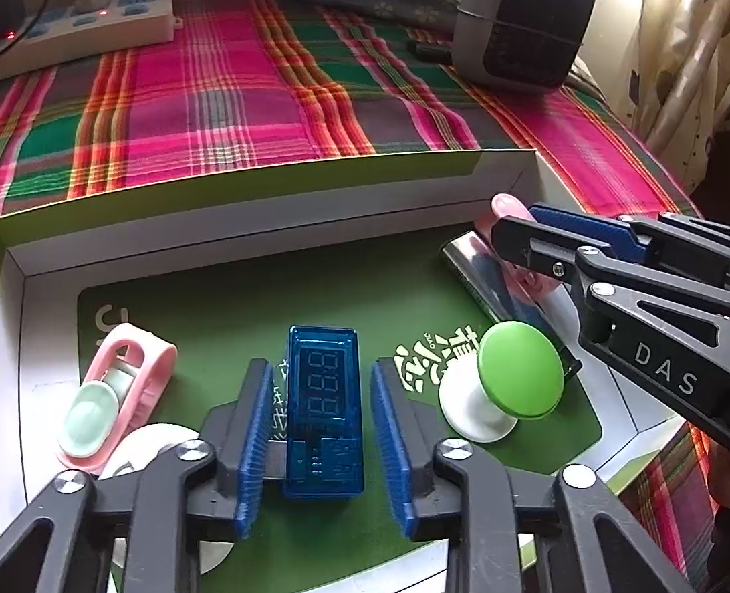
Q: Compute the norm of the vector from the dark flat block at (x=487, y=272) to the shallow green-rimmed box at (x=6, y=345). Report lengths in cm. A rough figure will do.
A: ~19cm.
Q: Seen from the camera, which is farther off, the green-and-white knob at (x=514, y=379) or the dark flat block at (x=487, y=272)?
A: The dark flat block.
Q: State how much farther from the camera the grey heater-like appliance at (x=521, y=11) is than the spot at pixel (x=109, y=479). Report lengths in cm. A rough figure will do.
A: ~17cm.
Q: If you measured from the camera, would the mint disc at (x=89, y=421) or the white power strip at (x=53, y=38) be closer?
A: The mint disc.
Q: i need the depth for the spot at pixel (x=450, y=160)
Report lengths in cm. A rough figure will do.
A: ~17cm.
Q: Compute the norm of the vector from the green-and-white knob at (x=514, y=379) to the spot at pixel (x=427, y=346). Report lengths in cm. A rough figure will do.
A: ~4cm.
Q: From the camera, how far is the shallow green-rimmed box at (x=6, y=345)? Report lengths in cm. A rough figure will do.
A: ~10cm.
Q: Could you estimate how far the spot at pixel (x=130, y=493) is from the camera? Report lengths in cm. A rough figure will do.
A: ~7cm.
